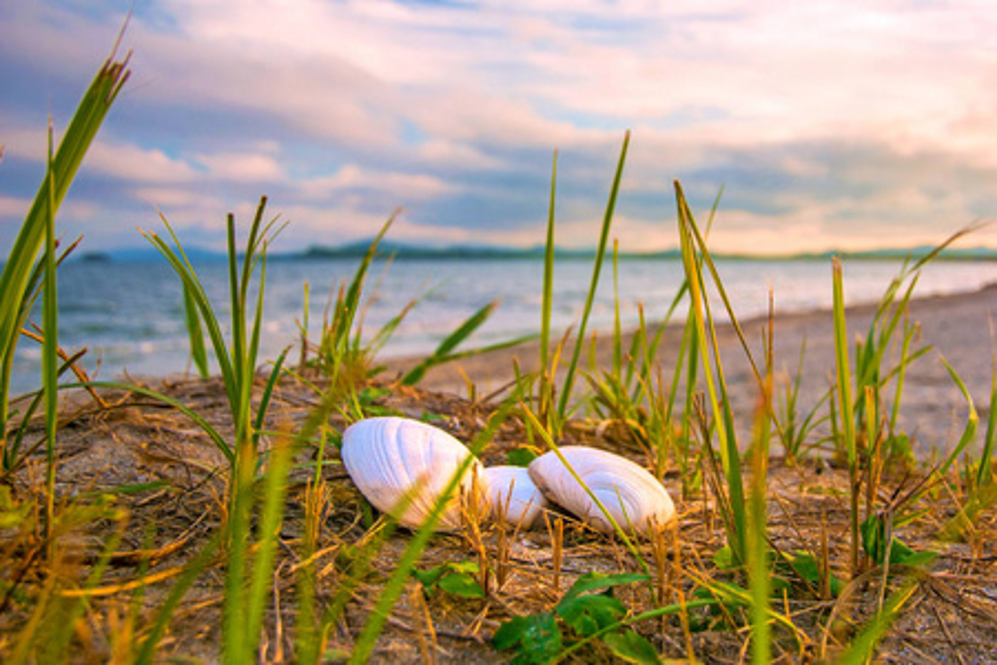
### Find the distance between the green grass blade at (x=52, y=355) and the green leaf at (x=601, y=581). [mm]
I'd say 266 millimetres.

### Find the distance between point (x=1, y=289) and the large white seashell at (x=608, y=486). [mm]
I'd say 326 millimetres.

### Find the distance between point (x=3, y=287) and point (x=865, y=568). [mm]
I'd say 439 millimetres.

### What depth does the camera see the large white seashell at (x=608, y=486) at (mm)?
The depth is 531 millimetres.

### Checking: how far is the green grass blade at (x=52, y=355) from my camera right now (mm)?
The green grass blade at (x=52, y=355) sits about 431 millimetres away.

